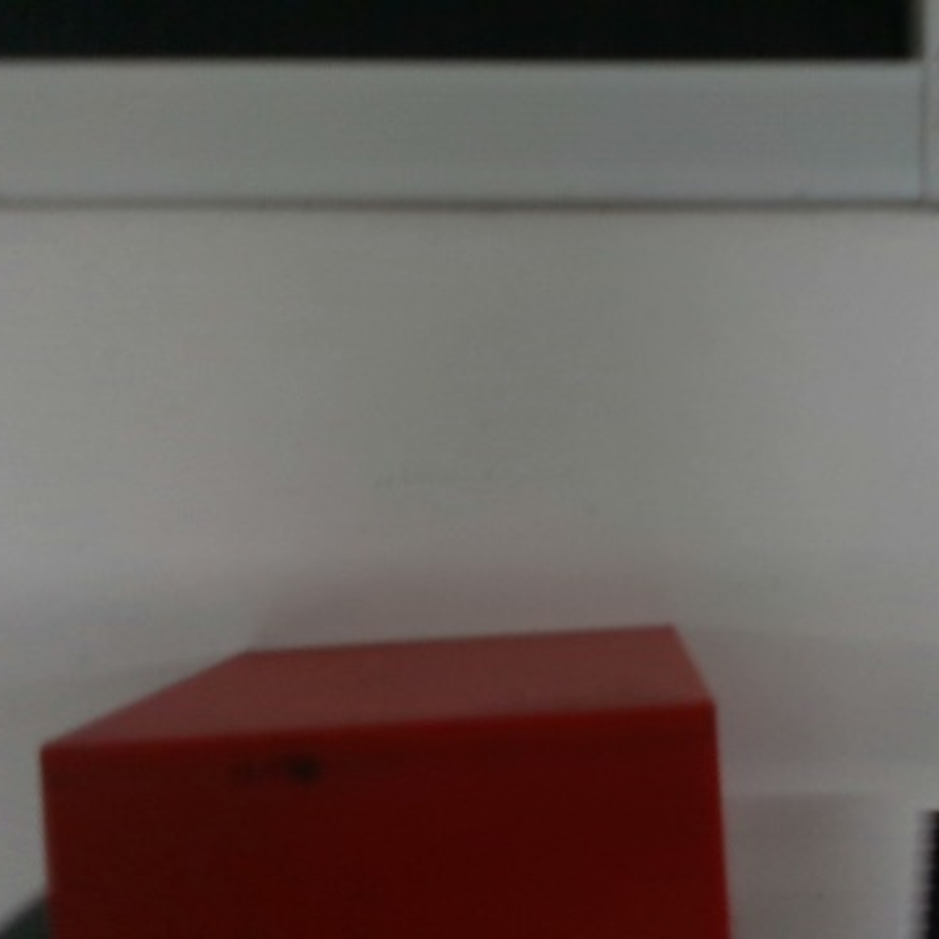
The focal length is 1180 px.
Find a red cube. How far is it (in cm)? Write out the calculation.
Pixel: (389, 789)
Endpoints: (43, 782), (718, 782)
Size in pixels = 718 - 43 = 675 px
Physical size ~ 5.8 cm
Distance from the camera = focal length * physical size / size in pixels = 1180 * 5.8 / 675 = 10.1 cm
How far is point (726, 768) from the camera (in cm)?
15.1
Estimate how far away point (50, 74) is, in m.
0.153
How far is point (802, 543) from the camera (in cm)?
14.8
